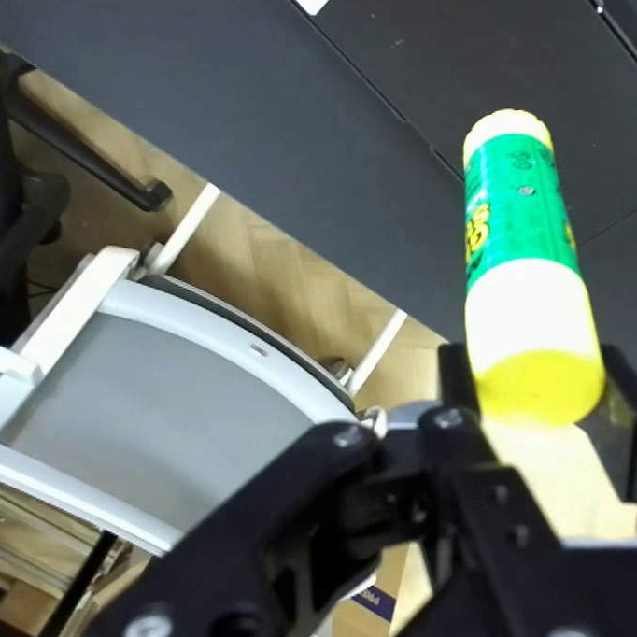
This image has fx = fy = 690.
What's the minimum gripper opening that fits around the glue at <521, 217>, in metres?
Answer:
Somewhere near 0.029 metres.
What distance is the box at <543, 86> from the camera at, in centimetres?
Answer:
It's roughly 30.5 centimetres from the lens.
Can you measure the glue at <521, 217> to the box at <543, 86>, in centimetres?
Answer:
Close to 14.7 centimetres.
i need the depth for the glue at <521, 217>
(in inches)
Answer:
7.2 inches, roughly.
